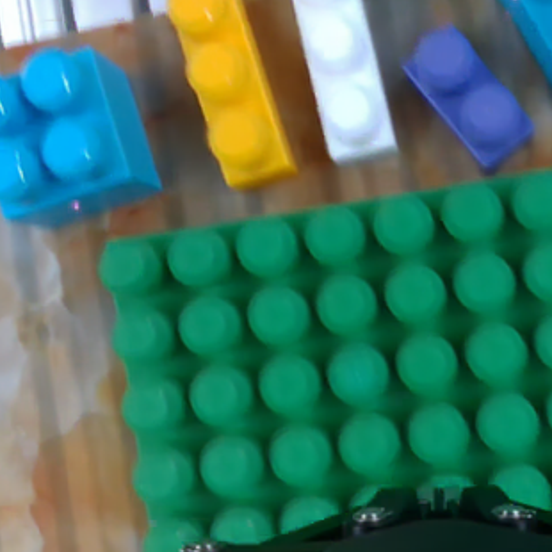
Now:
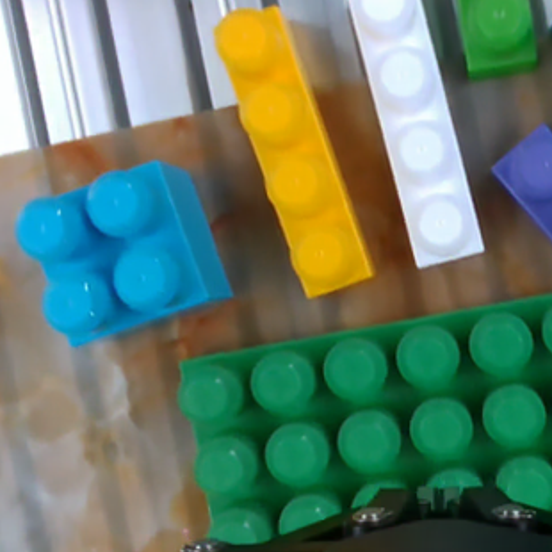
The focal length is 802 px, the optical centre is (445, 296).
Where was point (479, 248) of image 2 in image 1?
[391, 142]
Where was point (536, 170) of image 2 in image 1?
[439, 60]
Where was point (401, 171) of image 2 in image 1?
[314, 62]
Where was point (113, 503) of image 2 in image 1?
[43, 383]
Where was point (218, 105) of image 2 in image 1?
[156, 13]
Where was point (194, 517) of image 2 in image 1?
[117, 398]
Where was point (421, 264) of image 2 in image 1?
[335, 156]
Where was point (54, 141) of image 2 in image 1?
[7, 44]
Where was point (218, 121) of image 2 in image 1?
[155, 26]
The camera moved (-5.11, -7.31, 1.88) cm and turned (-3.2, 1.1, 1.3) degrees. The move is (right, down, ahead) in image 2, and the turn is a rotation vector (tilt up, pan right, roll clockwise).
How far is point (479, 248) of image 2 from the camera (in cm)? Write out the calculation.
Same point in image 1: (391, 142)
Lens distortion: small
With the camera's turn undone = (391, 142) rotated by (3.2, -1.1, -1.3) degrees = (371, 96)
Disparity in y = 96 - 248 = -152 px
Pixels from centre = 96 - 296 = -200 px
Depth = (focal length · move down - pixels from centre · move ahead) / disparity = (802 · (-7.31) - (-200) · 1.88) / (-152) = (-5862.62 - (-376)) / (-152) = -5486.62 / (-152) = 36.1 cm
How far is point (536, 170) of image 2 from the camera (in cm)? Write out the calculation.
Same point in image 1: (439, 60)
Lens distortion: small
With the camera's turn undone = (439, 60) rotated by (3.2, -1.1, -1.3) degrees = (417, 11)
Disparity in y = 11 - 170 = -159 px
Pixels from centre = 11 - 296 = -285 px
Depth = (focal length · move down - pixels from centre · move ahead) / disparity = (802 · (-7.31) - (-285) · 1.88) / (-159) = (-5862.62 - (-535.8)) / (-159) = -5326.82 / (-159) = 33.5 cm
